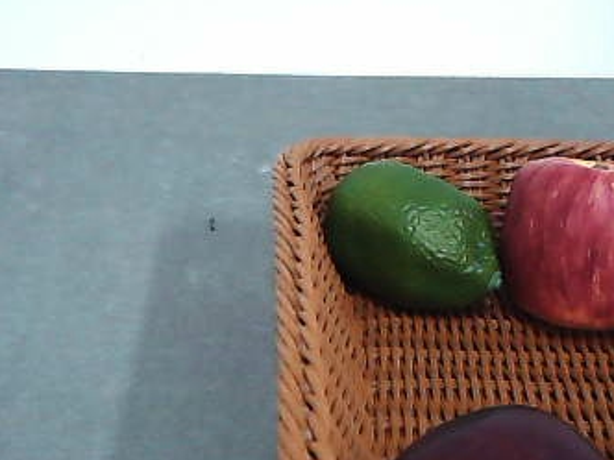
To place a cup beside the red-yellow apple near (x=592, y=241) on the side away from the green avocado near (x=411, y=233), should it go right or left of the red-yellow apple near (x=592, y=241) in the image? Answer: right
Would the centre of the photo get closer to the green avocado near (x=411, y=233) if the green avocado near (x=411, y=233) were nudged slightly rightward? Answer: no
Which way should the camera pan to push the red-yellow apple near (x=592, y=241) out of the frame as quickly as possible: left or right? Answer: left
